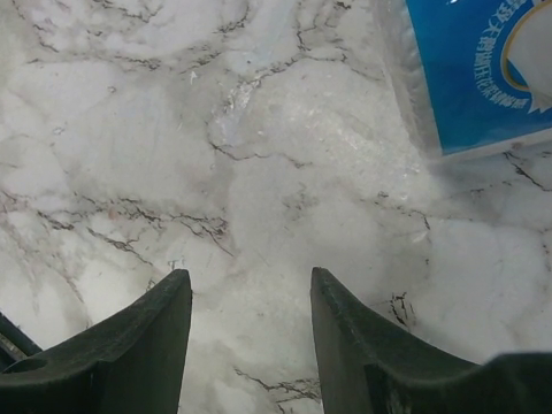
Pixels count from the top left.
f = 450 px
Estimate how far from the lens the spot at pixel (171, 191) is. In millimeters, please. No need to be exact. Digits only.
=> 226
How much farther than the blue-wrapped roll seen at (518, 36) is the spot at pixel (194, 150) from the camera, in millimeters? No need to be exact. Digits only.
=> 132
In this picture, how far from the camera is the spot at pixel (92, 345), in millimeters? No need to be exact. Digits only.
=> 84
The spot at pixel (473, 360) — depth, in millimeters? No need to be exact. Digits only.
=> 169
